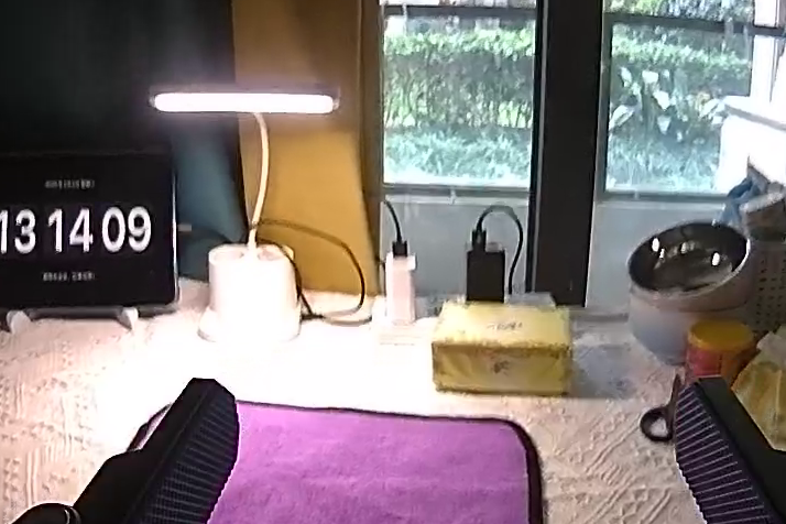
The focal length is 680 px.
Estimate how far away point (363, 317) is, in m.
0.72
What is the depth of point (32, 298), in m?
0.63
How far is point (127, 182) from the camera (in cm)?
69.8
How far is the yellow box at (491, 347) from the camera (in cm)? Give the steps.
True size ≈ 11.8 cm
Edges: (431, 345), (571, 350)
Size in the image = √((571 − 431)² + (350 − 345)²) = 140 px
Distance = focal length × true size ÷ size in the image = 680 × 11.8 ÷ 140 = 57.3 cm
